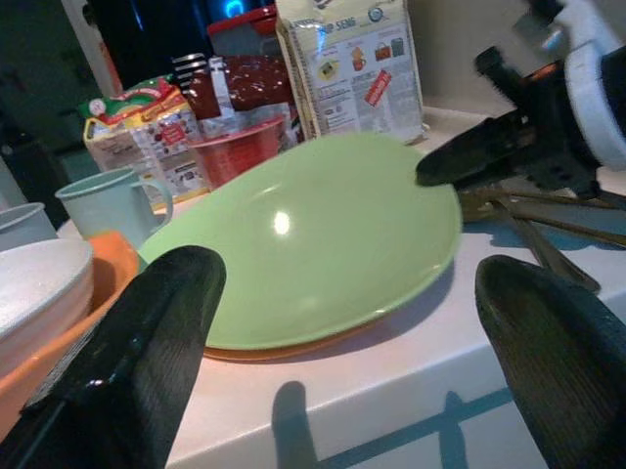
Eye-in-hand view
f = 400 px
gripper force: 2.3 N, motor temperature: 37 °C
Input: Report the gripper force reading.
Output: 2.3 N
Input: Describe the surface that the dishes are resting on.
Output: a white countertop
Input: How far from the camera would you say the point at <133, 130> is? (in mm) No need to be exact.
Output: 506
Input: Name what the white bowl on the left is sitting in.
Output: an orange dish
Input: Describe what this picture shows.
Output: A robot gripper reaches toward a green plate being tilted up by another black robotic gripper on a white counter, with bowls, mugs, cutlery and food packages around it.
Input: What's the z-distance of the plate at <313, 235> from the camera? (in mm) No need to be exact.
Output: 278
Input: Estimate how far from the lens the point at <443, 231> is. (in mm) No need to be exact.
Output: 220
